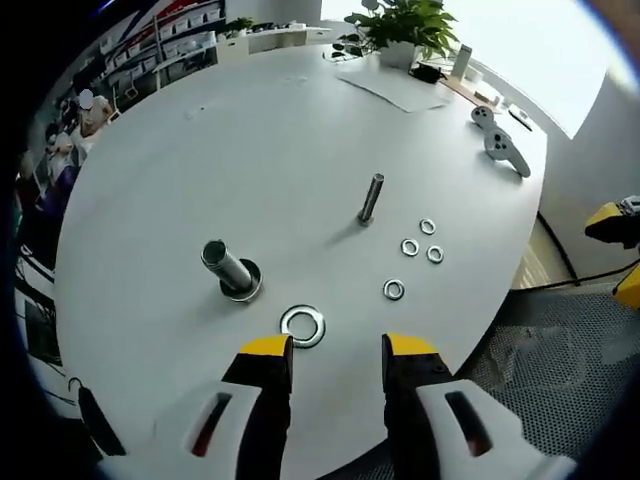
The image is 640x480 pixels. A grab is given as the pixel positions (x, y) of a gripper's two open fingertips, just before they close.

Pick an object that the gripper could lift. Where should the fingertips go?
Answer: [[341, 192], [398, 211]]

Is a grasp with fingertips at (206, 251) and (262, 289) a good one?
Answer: Yes

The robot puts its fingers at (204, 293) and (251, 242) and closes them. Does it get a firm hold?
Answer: Yes

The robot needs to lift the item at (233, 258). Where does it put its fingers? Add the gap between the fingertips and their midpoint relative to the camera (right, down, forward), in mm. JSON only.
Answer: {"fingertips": [[213, 292], [251, 252]], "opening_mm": 41, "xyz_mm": [-73, 21, 136]}

